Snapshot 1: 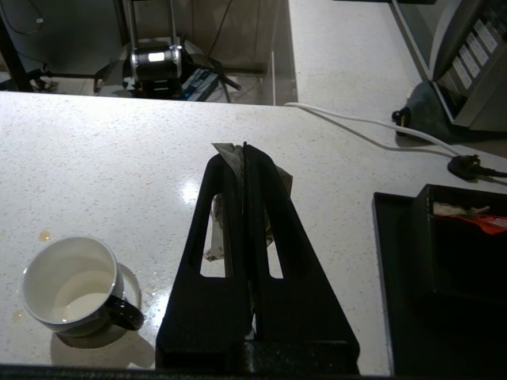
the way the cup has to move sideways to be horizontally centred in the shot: right.
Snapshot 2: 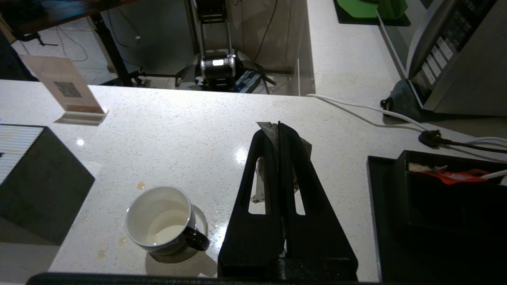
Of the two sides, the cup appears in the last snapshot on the left.
